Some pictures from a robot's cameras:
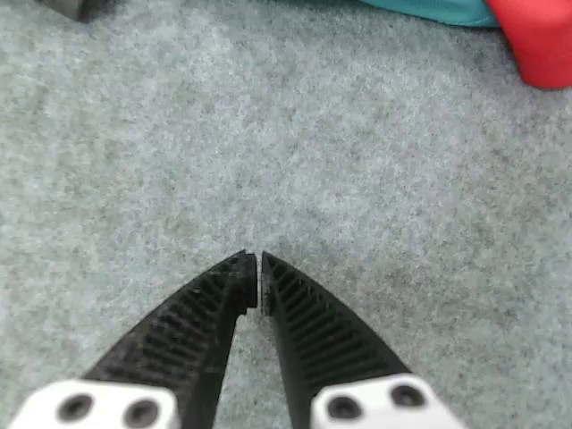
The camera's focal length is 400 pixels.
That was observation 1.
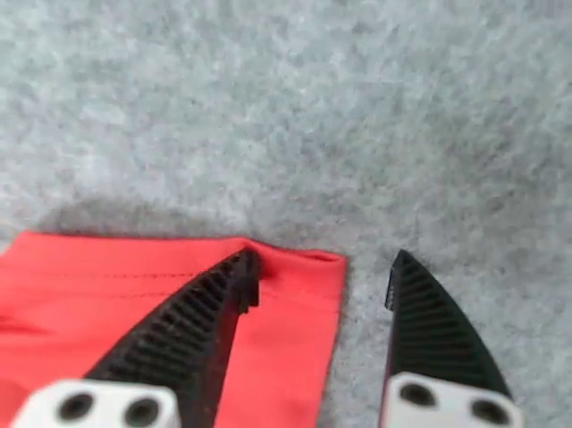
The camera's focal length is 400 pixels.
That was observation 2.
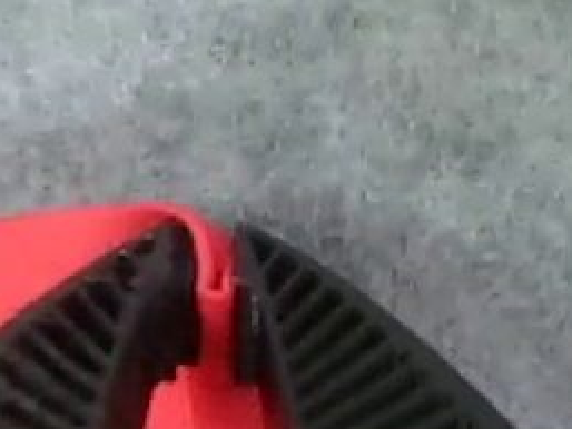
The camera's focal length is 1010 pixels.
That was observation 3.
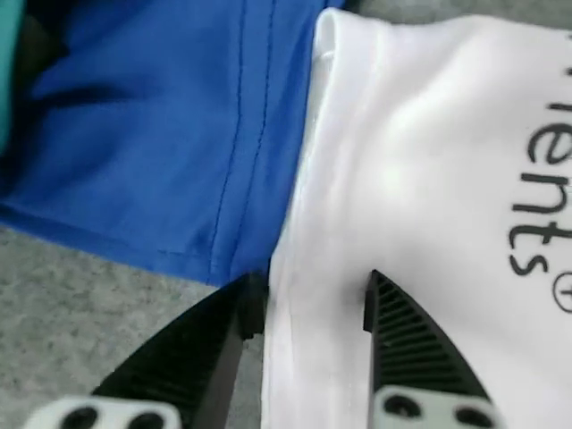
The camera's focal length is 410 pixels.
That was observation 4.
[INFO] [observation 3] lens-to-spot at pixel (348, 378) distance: 10.3 centimeters
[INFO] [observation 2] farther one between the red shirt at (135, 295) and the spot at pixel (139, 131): The red shirt at (135, 295)
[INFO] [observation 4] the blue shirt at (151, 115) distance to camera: 10.9 centimeters
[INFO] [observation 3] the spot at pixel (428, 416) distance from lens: 9.9 centimeters
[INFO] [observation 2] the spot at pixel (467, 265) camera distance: 11.9 centimeters
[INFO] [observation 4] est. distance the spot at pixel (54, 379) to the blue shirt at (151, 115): 9.2 centimeters
